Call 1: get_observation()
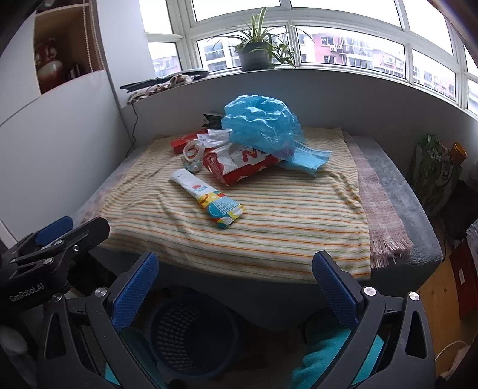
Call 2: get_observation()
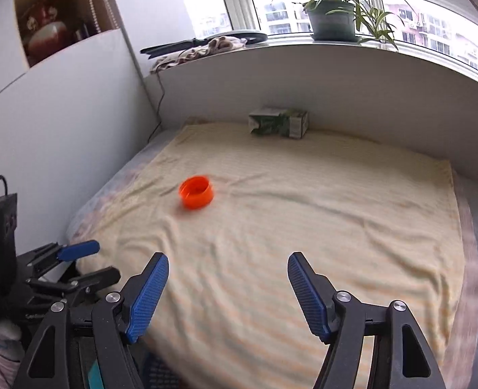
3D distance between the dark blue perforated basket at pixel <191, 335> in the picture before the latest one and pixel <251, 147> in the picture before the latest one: 619 mm
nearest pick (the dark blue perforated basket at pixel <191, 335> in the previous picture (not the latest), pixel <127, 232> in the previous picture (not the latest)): pixel <127, 232> in the previous picture (not the latest)
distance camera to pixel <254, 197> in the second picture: 270 mm
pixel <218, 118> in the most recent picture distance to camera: 490 mm
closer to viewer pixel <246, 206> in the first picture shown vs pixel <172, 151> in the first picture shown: pixel <246, 206> in the first picture shown
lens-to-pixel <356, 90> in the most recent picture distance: 280 mm
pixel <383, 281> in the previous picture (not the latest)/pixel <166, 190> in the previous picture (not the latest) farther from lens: pixel <166, 190> in the previous picture (not the latest)
